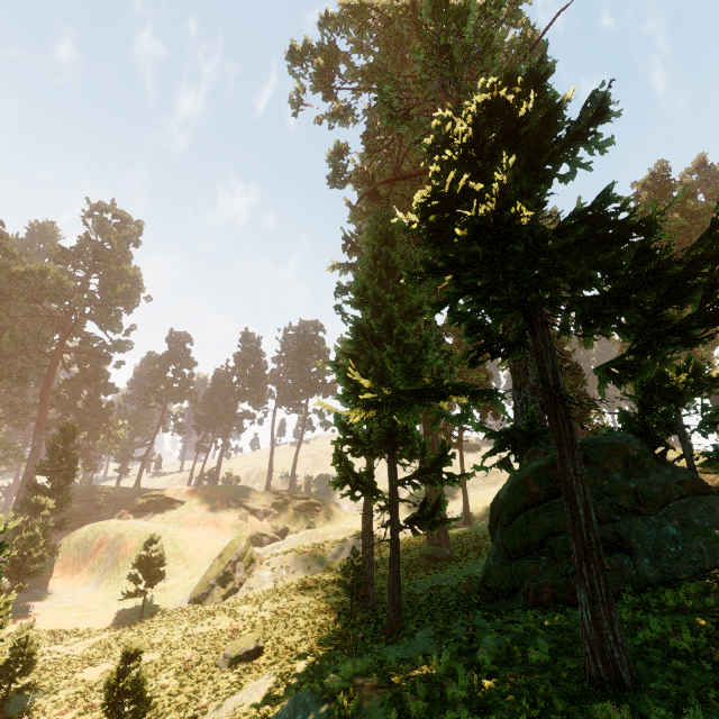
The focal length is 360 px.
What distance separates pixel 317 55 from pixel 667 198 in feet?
120

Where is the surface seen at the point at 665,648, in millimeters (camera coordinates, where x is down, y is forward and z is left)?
(5608, 6969, -5934)

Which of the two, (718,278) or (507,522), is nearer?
(718,278)

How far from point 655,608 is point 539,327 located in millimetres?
7636

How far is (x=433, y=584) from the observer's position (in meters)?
23.5

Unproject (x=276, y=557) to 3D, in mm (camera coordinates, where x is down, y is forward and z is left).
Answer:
(17210, 31203, 7167)

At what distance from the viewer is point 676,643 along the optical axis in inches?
265

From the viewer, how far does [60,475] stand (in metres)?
38.3

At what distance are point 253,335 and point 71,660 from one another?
58.1 m

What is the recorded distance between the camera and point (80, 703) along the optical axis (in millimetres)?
15820

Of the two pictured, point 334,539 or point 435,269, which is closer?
point 435,269

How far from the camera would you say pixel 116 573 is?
124ft

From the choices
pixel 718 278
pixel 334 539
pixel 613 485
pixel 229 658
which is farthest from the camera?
pixel 334 539

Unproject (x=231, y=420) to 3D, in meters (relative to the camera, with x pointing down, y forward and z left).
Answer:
(11.55, 67.81, 24.05)

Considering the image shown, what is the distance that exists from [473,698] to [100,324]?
69.7 m

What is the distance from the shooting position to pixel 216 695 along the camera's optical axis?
14805mm

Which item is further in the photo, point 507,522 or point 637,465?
point 507,522

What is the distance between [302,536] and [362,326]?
27670 millimetres

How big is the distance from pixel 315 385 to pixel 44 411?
132ft

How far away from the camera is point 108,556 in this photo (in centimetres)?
3978

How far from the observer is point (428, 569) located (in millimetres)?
26016

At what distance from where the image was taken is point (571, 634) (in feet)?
29.2

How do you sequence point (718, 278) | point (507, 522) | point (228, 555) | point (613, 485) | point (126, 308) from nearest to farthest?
1. point (718, 278)
2. point (613, 485)
3. point (507, 522)
4. point (228, 555)
5. point (126, 308)
